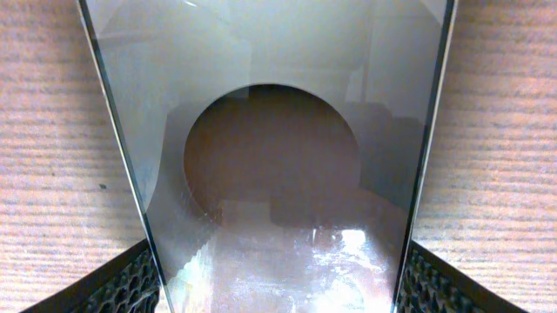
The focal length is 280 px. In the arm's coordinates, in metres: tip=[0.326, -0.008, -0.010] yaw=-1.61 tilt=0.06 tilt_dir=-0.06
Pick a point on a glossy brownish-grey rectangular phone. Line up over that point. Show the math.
Glossy brownish-grey rectangular phone: at (271, 94)
Going straight down, the gripper lands at: (278, 256)
Error right in the image ≈ -0.001 m
Error up in the image ≈ 0.055 m
Image right, in the arm's axes = (cos(yaw), sin(yaw)) = (cos(-1.61), sin(-1.61)) = (-0.039, -0.999)
Image up, in the arm's axes = (-sin(yaw), cos(yaw)) = (0.999, -0.039)
Move = error right × image right + error up × image up = -0.001 × (-0.039, -0.999) + 0.055 × (0.999, -0.039) = (0.055, -0.001) m
New position = tip + move = (0.326, -0.008) + (0.055, -0.001) = (0.381, -0.009) m
Length of the move = √(0.055² + (-0.001)²) = 0.055 m
Lined up before the move (within 0.02 m)? 0.055 ≥ 0.02, so no
